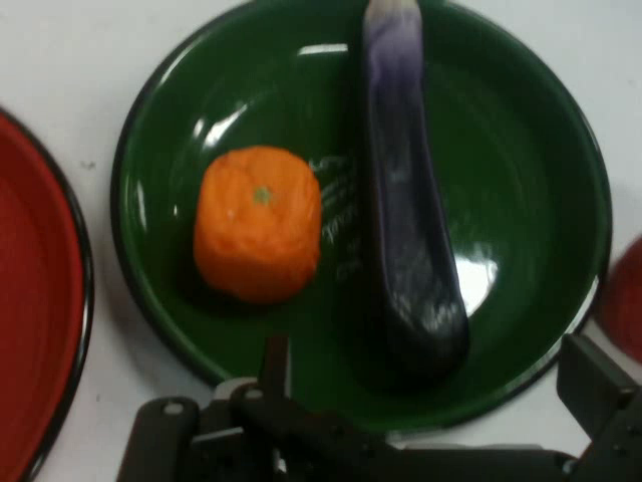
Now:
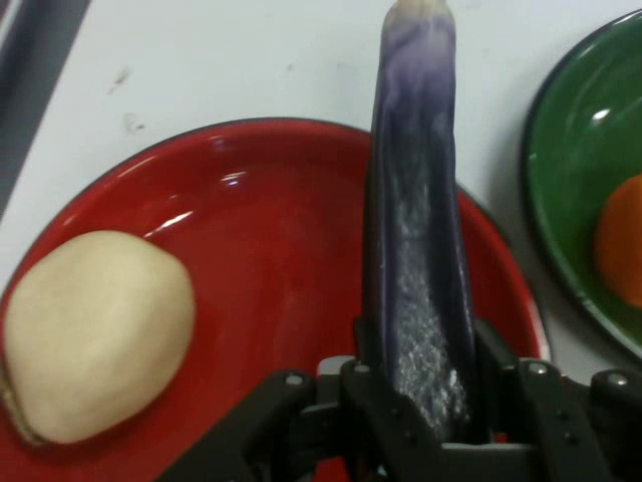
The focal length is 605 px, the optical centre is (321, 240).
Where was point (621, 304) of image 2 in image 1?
[209, 292]
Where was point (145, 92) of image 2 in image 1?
out of view
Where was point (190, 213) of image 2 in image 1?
out of view
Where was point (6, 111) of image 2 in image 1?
out of view
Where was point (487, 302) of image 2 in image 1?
[61, 286]
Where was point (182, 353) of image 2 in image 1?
out of view
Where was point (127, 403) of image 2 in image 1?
out of view
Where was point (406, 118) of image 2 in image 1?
moved
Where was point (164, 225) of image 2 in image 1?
out of view
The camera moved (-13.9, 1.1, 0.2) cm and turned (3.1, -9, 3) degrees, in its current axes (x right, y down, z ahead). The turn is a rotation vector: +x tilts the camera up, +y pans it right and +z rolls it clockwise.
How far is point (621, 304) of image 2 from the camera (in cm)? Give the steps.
In image 1: (209, 292)
Lens distortion: small
With the camera's turn undone = (209, 292) rotated by (-3.1, 9, -3) degrees = (309, 327)
Shift in x = 309 - 621 = -312 px
Pixels from centre = 309 - 321 = -12 px
Depth = (focal length * move right - pixels from centre * move ahead) / shift = (605 * (-13.9) - (-12) * 0.2) / (-312) = (-8409.5 - (-2.4)) / (-312) = -8407.1 / (-312) = 26.9 cm
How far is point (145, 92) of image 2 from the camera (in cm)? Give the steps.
In image 1: out of view, so can't triangulate
Depth ≈ 36.2 cm
